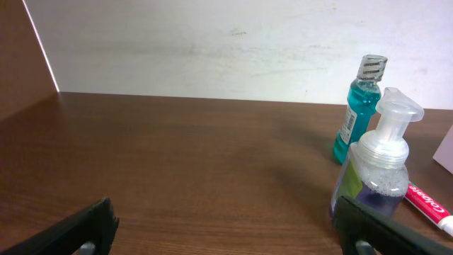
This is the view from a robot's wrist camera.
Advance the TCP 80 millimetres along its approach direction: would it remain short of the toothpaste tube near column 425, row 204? Yes
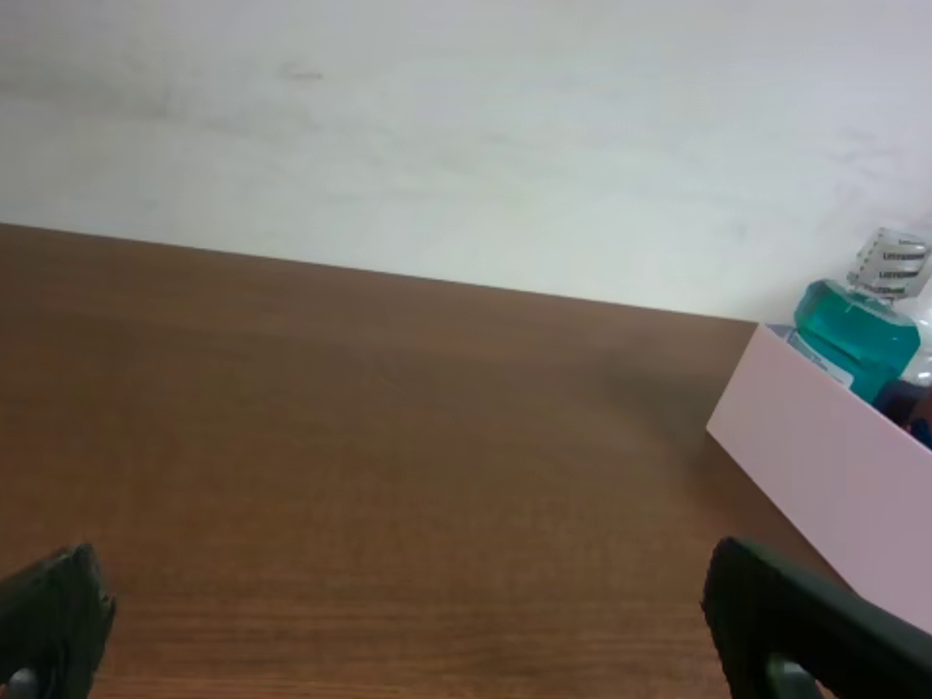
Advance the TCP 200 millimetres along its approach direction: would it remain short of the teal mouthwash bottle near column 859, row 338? Yes
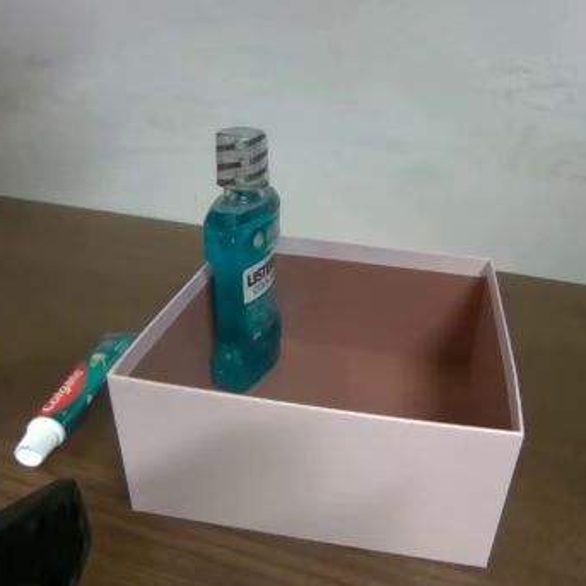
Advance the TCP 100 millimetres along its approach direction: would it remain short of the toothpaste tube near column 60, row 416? Yes
